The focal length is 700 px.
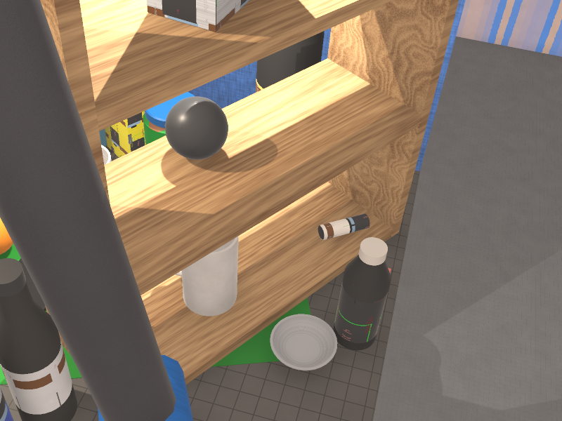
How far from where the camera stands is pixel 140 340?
1.745 feet

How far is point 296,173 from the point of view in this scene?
2.457 ft

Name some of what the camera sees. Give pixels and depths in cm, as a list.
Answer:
- bottle [32, 352]: 65.2 cm
- battery [343, 226]: 94.9 cm
- ball [196, 128]: 70.8 cm
- bowl [303, 342]: 84.7 cm

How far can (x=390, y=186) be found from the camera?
0.941m

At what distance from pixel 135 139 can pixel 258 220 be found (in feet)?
1.264

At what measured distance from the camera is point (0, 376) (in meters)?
0.792

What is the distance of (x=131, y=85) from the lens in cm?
50.7

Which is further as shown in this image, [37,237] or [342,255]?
[342,255]

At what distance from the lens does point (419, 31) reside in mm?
786

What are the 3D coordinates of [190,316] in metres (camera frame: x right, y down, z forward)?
(-0.110, 0.129, 0.848)

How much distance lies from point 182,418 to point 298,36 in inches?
13.91

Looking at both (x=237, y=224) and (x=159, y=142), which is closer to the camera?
(x=237, y=224)

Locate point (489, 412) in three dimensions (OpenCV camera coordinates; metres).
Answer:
(0.540, 0.524, 1.811)

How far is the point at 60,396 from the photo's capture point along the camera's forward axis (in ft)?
2.359

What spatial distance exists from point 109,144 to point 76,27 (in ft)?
2.187

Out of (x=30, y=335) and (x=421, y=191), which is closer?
(x=30, y=335)

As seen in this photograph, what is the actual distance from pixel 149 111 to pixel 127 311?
0.489m

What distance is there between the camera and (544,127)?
2.727 m
